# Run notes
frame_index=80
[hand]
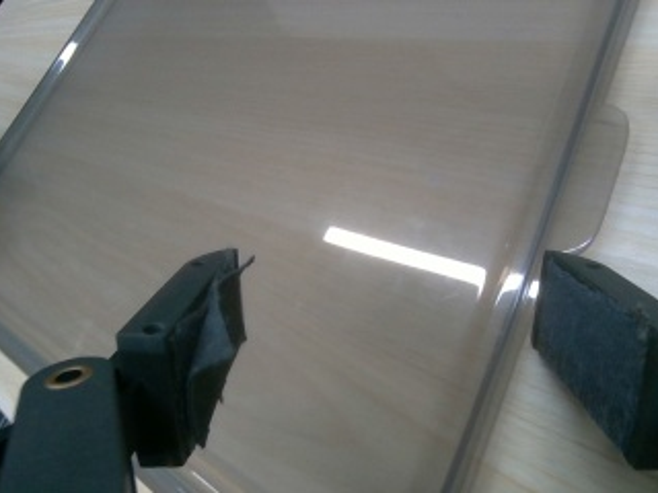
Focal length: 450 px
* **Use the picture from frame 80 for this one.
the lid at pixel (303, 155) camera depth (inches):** 6.7
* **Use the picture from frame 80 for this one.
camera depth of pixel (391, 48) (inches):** 6.7
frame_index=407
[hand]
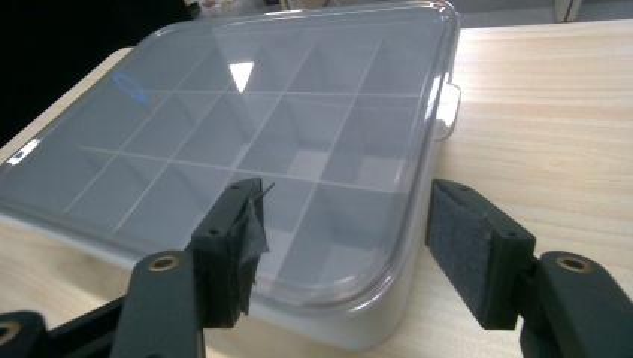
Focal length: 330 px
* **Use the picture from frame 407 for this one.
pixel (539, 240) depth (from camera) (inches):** 7.7
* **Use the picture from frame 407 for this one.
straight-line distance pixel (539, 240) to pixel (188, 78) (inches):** 11.7
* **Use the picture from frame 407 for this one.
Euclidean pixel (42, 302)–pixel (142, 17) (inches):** 37.5
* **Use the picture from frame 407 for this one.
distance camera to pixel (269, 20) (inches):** 12.0
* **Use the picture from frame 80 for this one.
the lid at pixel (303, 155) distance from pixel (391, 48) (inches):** 2.1
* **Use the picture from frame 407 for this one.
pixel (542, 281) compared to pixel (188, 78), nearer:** pixel (542, 281)
